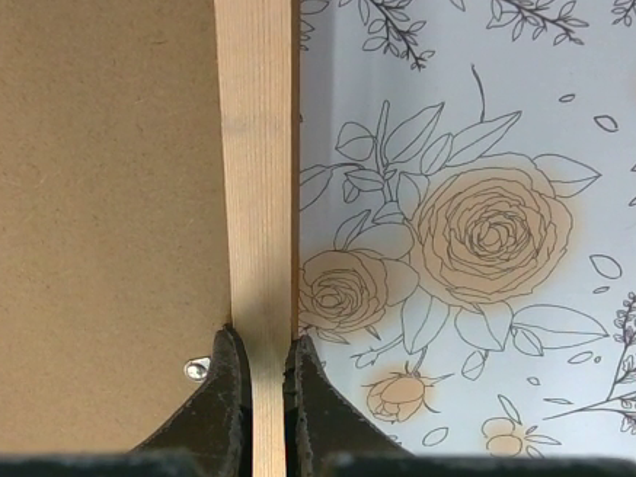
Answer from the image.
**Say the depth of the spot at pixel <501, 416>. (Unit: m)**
0.17 m

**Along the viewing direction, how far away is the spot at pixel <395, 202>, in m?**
0.14 m

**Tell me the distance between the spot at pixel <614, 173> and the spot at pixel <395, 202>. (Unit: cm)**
5 cm

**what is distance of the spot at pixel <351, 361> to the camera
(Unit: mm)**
166 mm

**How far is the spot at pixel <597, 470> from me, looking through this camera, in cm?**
3 cm

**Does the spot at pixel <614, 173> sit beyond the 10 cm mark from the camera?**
yes

